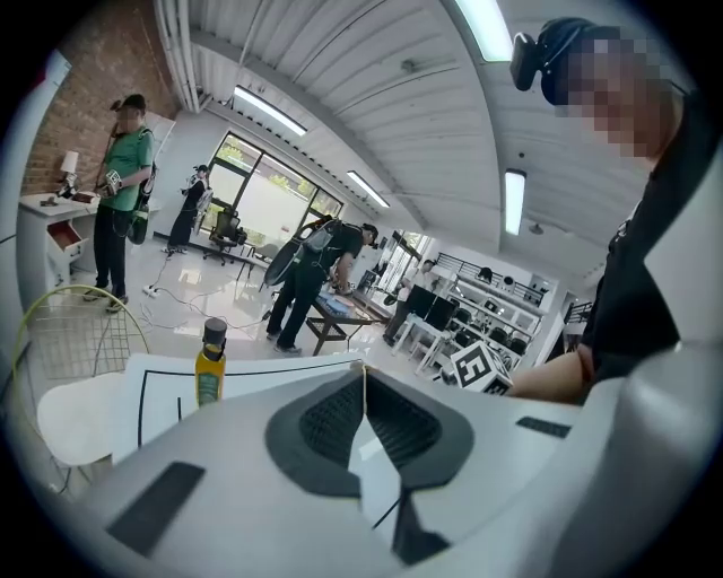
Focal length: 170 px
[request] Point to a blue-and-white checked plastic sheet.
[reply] No blue-and-white checked plastic sheet in view, so I can't say.
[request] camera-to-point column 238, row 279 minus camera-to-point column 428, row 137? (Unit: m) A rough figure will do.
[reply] About 1.1 m.
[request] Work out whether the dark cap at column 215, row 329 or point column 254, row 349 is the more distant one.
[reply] Point column 254, row 349, I'd say.
